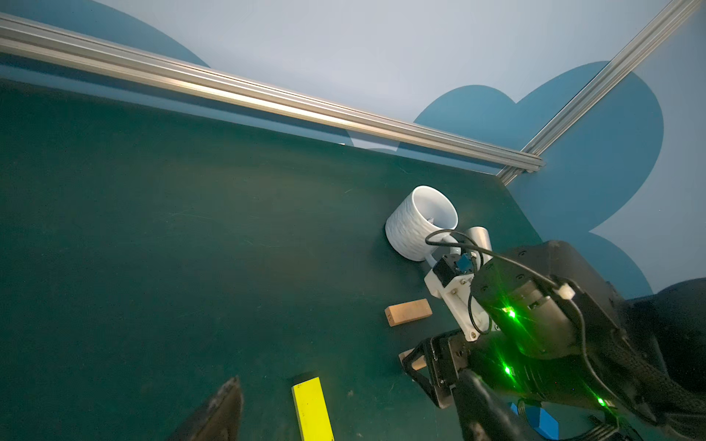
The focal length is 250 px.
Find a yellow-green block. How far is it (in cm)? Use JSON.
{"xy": [312, 415], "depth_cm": 25.5}
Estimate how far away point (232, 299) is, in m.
0.300
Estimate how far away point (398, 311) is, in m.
0.362
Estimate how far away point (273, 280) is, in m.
0.331
